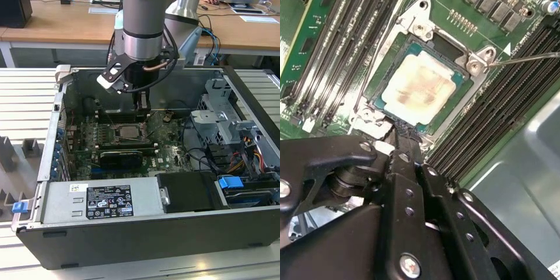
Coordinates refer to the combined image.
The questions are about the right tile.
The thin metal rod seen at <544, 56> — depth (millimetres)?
Somewhere near 167 millimetres.
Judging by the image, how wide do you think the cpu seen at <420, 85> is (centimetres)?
About 4.3 centimetres, judging by the image.
